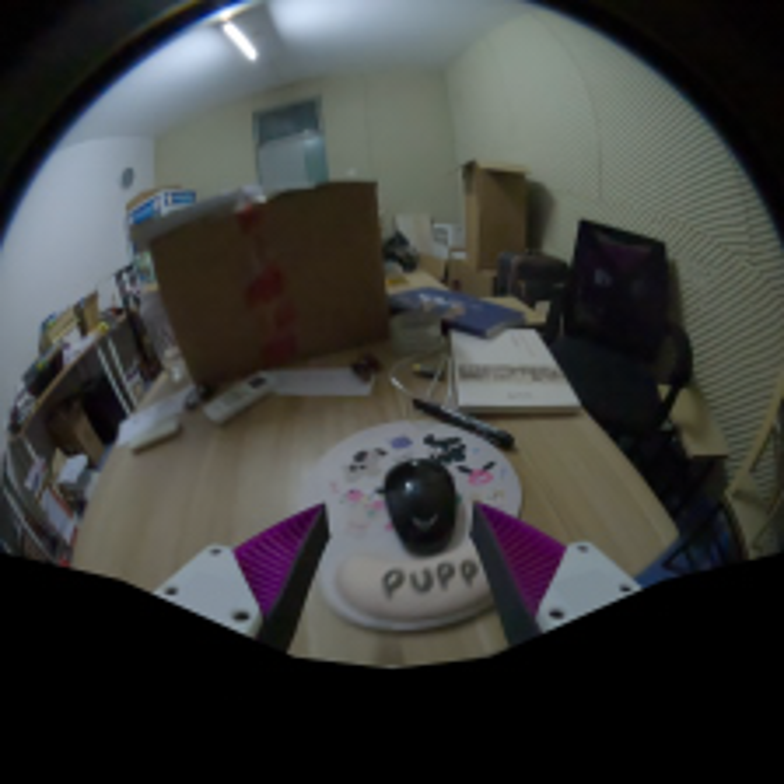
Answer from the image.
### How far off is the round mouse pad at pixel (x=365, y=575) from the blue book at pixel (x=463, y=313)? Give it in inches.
Just about 21.4 inches.

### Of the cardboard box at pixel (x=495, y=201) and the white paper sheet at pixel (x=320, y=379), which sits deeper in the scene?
The farther one is the cardboard box.

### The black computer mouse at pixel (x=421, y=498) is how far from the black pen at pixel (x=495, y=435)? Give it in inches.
roughly 5.6 inches

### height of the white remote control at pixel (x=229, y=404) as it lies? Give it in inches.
I'd say 0.6 inches.

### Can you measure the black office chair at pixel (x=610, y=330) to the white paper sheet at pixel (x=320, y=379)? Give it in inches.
~46.4 inches

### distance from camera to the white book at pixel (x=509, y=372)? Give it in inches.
Roughly 17.5 inches.

